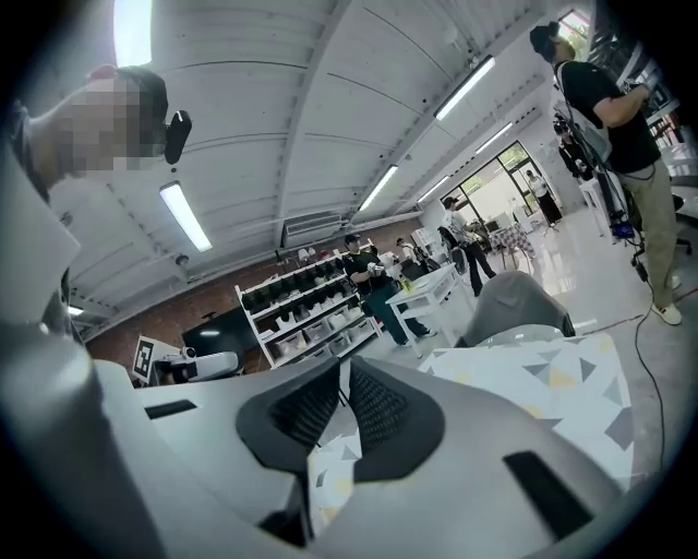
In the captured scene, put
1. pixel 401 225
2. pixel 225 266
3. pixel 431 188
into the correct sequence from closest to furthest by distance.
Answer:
pixel 225 266, pixel 431 188, pixel 401 225

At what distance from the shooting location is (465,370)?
0.450 metres

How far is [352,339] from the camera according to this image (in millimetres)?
3003

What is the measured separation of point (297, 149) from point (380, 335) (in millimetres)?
3310

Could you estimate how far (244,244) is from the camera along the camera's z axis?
3022mm

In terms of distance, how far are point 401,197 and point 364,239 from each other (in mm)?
1855

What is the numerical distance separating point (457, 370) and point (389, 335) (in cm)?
262.4

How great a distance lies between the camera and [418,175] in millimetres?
3793

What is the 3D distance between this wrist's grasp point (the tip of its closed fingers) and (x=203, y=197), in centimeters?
255.0

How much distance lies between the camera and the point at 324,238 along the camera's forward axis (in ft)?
13.318

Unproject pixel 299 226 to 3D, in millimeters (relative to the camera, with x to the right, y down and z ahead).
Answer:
(-994, -987, 3141)

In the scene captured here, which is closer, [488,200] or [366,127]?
[366,127]

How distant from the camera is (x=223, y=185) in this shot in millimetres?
1595

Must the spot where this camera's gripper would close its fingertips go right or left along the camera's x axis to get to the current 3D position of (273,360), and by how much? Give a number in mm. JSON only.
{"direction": "left", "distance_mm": 1197}

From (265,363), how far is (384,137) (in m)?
4.183

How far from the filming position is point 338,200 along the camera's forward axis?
3.412 m

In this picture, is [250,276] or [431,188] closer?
[250,276]

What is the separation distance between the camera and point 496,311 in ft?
2.170

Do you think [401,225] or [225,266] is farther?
[401,225]

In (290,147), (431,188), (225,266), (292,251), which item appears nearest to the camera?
(290,147)

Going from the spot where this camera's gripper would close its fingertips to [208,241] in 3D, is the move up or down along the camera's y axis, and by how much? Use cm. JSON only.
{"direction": "up", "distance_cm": 51.2}

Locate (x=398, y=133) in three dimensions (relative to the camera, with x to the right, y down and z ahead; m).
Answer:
(0.809, -2.332, 2.149)

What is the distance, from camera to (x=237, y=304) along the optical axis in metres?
2.818

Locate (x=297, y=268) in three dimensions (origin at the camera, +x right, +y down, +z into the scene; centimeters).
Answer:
(-104.7, -16.1, 323.0)

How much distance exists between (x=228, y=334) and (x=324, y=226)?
2.780 meters

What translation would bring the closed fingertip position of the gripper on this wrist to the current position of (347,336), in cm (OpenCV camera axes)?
(-2.8, 107.6, 284.8)

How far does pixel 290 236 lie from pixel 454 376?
3.282 m
